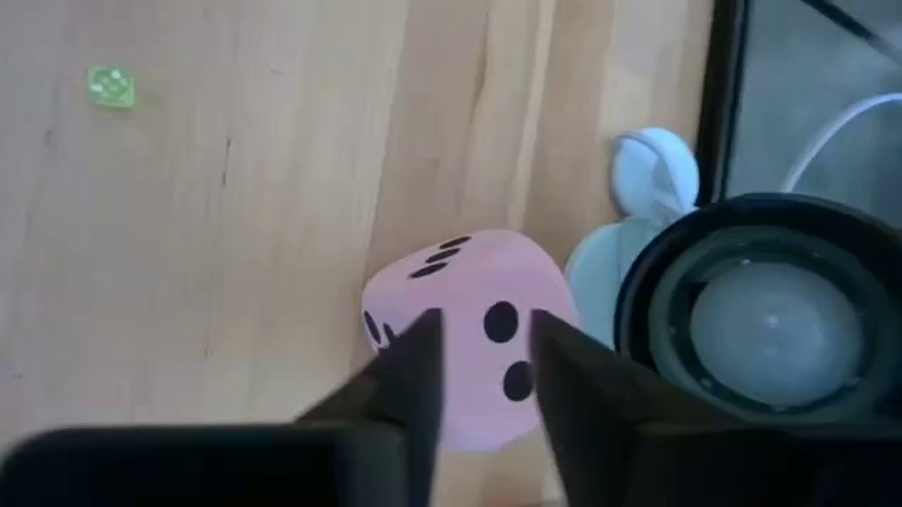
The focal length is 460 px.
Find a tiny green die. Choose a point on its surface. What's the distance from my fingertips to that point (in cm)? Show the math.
Where the fingertips would meet: pixel (493, 332), depth ≈ 10.9 cm
Tiny green die: pixel (112, 86), depth ≈ 19.4 cm
Forward = object depth − fingertip depth = 19.4 − 10.9 = 8.5 cm
Right of the fingertips ≈ -15.5 cm
Down from the fingertips ≈ -9.1 cm
Straight-line distance = √(forward² + right² + down²) = √(8.5² + (-15.5)² + (-9.1)²) = 19.9 cm
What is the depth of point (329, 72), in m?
0.234
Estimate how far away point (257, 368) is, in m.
0.222
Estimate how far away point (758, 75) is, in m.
0.367
